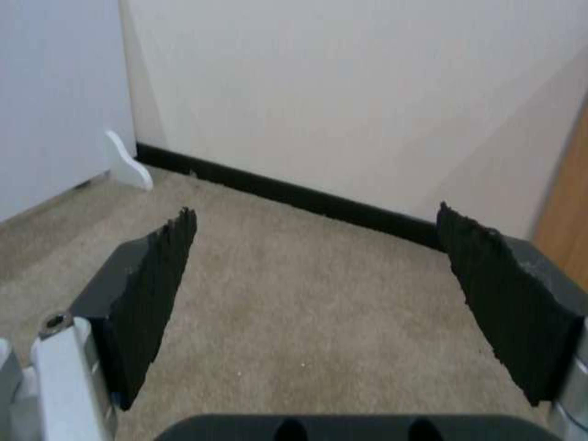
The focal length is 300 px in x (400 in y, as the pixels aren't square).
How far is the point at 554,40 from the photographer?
53.5 cm

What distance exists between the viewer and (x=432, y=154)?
26.52 inches

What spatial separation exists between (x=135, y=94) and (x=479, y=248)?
96.2 cm

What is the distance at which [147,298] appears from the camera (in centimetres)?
8.9

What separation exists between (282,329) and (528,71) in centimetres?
58.3

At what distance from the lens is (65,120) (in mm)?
698

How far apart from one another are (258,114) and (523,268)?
2.396ft

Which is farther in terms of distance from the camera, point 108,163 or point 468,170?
point 108,163

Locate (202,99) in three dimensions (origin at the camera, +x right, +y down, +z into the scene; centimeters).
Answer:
(-24.8, -24.2, 79.9)

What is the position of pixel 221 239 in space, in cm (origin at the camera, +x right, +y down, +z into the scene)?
(-17.1, 3.3, 69.4)

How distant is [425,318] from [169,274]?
1.881 ft

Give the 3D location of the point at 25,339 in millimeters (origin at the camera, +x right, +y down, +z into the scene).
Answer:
(-411, 136, 452)

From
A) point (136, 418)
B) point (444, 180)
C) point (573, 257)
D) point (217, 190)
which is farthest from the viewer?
point (217, 190)

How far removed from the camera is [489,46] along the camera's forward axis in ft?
1.86

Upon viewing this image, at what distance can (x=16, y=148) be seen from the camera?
0.61 m

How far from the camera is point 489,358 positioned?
0.53 m

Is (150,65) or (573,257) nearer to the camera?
(573,257)

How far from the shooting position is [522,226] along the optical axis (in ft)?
2.21

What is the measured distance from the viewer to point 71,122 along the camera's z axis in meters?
0.71

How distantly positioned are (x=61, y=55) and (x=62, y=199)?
0.26 metres

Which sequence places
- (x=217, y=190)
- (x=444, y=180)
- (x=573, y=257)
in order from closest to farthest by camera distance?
(x=573, y=257) → (x=444, y=180) → (x=217, y=190)

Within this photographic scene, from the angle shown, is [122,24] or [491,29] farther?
[122,24]

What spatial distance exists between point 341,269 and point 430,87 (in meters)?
0.34
